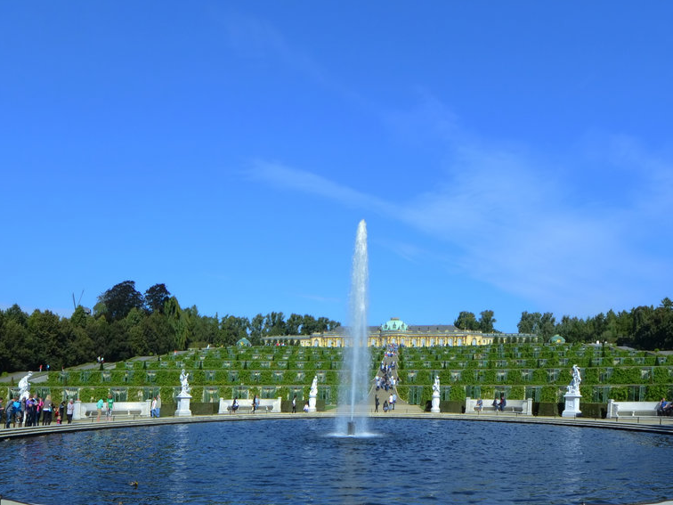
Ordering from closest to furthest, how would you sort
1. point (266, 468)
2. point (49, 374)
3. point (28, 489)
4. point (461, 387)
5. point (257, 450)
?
point (28, 489), point (266, 468), point (257, 450), point (461, 387), point (49, 374)

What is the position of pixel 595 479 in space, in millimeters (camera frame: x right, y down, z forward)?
(7238, 6340, 21037)

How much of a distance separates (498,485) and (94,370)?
199 feet

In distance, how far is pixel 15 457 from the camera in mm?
26219

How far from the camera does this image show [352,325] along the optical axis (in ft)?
135

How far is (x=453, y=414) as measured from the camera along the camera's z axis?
47.1 meters

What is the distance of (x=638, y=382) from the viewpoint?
60.4 metres

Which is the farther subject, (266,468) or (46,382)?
(46,382)

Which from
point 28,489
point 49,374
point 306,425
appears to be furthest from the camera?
point 49,374

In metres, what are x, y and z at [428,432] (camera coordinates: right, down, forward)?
(4.38, 8.56, 36.03)

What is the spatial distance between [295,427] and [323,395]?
20.5m

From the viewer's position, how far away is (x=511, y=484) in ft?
66.9

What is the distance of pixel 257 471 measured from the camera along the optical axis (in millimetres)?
22912

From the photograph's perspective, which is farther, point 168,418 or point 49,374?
point 49,374

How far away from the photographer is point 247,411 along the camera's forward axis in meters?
49.5

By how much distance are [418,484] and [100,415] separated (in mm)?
26962

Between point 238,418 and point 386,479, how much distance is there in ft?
74.9

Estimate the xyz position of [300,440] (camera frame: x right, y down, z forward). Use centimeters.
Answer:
(-153, 802, 3240)

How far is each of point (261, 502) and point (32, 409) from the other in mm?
23642

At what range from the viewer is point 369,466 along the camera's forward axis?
962 inches

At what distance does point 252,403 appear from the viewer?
51611 mm

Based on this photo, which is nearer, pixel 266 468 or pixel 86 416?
pixel 266 468

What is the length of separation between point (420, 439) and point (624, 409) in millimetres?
17963
